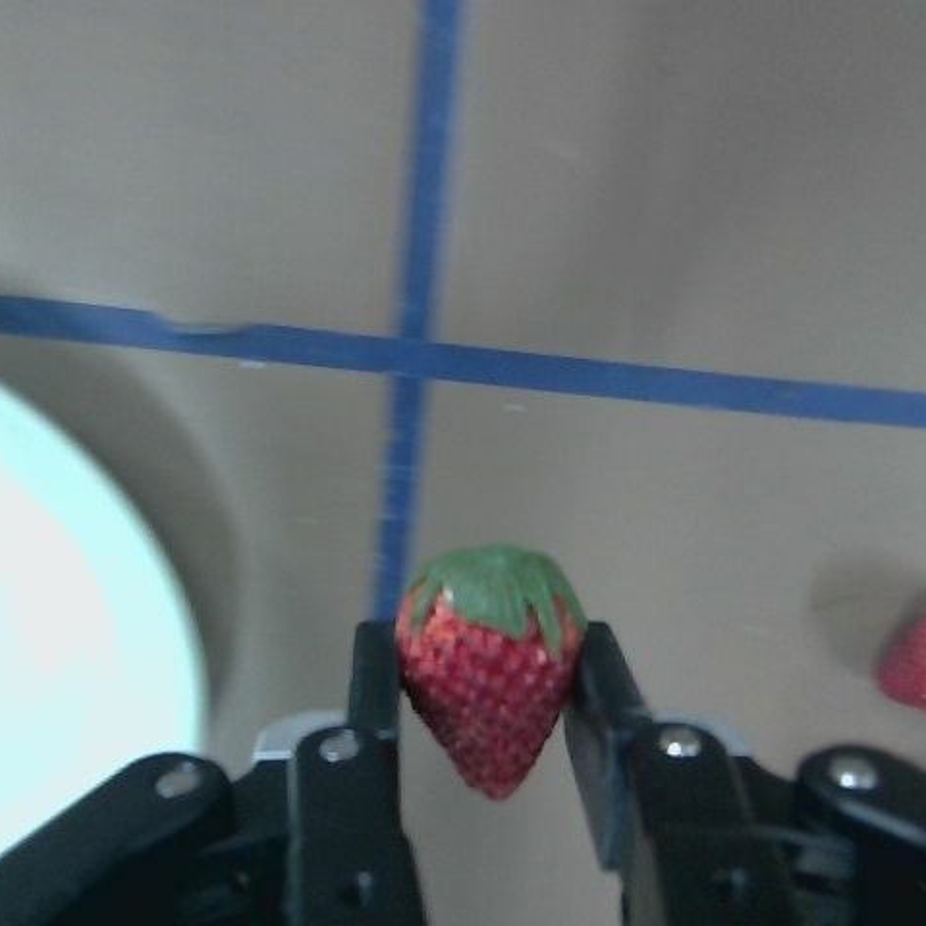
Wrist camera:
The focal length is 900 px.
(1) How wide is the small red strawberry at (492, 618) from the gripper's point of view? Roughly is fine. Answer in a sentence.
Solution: A gripper closing on the small red strawberry at (492, 618) needs an opening of about 3 centimeters.
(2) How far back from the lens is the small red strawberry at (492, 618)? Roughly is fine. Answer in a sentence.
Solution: From the lens, the small red strawberry at (492, 618) is about 14 centimeters away.
